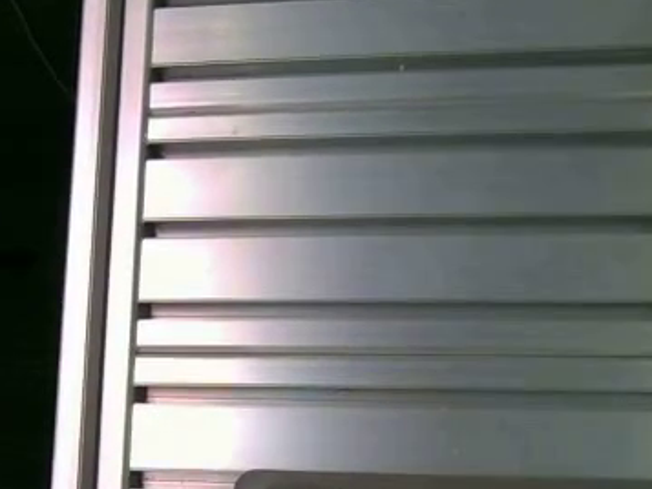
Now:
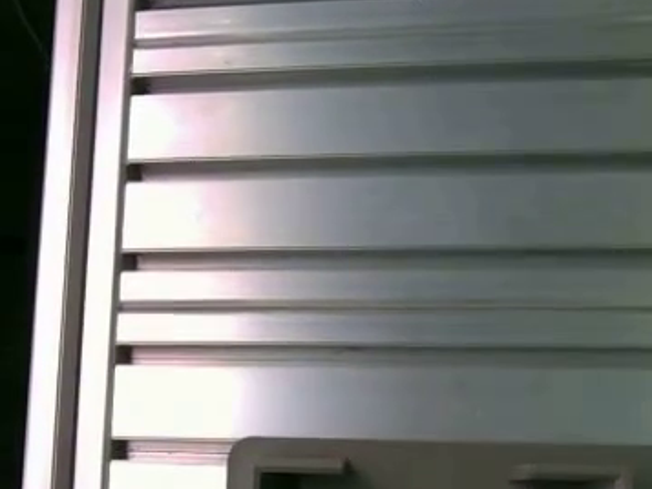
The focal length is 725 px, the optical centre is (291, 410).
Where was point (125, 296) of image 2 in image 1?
[141, 341]
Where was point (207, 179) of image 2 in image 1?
[216, 236]
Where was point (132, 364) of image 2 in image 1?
[148, 402]
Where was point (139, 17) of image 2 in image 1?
[154, 88]
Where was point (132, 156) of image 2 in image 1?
[147, 214]
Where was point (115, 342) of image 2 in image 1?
[133, 383]
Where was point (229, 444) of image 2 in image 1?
[235, 475]
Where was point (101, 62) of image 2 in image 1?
[119, 130]
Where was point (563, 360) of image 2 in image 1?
[532, 402]
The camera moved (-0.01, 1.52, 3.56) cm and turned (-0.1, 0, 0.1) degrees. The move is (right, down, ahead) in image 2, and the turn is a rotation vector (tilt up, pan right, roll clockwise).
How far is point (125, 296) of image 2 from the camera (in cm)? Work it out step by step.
In image 1: (141, 341)
Lens distortion: small
With the camera's turn undone = (141, 341) rotated by (0.1, 0, -0.1) degrees = (141, 340)
Disparity in y = 340 - 296 = 44 px
Pixels from centre = 340 - 410 = -70 px
Depth = (focal length * move down - pixels from centre * move ahead) / disparity = (725 * 1.52 - (-70) * 3.56) / 44 = (1102 - (-249.2)) / 44 = 1351.2 / 44 = 30.7 cm
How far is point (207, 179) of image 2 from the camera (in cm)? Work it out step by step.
In image 1: (216, 236)
Lens distortion: small
With the camera's turn undone = (216, 236) rotated by (0.1, 0, -0.1) degrees = (216, 235)
Disparity in y = 235 - 179 = 56 px
Pixels from centre = 235 - 410 = -175 px
Depth = (focal length * move down - pixels from centre * move ahead) / disparity = (725 * 1.52 - (-175) * 3.56) / 56 = (1102 - (-623)) / 56 = 1725 / 56 = 30.8 cm
